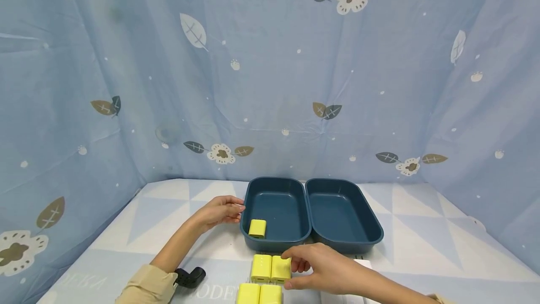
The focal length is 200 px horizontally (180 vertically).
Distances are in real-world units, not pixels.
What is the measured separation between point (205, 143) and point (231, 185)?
0.587ft

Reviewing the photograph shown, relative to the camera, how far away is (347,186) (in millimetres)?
625

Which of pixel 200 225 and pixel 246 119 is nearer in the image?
pixel 200 225

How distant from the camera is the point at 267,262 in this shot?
0.414m

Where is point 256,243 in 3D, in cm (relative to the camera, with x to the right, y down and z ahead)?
(-3.4, 22.6, 44.6)

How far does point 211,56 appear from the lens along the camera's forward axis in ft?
1.569

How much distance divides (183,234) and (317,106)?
0.462 metres

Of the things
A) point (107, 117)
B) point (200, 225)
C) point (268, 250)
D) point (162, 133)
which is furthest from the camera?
point (162, 133)

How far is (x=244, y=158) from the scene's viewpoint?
0.660 metres

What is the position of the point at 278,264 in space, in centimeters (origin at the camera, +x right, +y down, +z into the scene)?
(1.4, 25.6, 41.1)

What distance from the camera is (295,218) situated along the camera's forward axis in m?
0.548

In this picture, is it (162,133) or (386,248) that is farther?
(162,133)

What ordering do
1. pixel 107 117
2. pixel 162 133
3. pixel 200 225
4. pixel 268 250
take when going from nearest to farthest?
pixel 200 225
pixel 268 250
pixel 107 117
pixel 162 133

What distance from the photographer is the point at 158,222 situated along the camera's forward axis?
20.38 inches

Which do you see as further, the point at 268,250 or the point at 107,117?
the point at 107,117

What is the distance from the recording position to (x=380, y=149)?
623 millimetres

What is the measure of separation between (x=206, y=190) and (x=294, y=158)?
31.1cm

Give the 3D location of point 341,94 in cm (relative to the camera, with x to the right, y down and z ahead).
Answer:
(18.4, -17.1, 53.1)

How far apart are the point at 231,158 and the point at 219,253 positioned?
310mm

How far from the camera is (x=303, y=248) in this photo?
347mm

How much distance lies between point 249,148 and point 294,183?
0.184 m

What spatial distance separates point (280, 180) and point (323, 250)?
30.1 cm

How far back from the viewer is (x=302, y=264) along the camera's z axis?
379 millimetres
